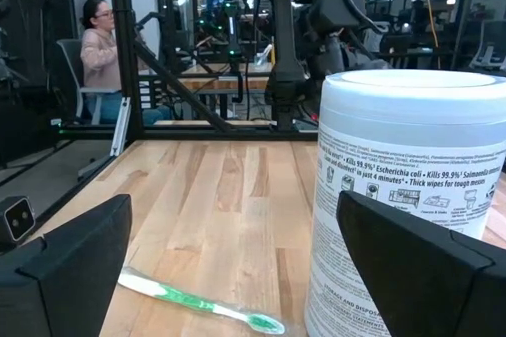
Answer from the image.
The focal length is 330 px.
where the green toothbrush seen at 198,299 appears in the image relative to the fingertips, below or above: Below
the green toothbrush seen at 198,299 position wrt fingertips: Left: 2.3 centimeters / down: 18.5 centimeters / forward: 14.9 centimeters
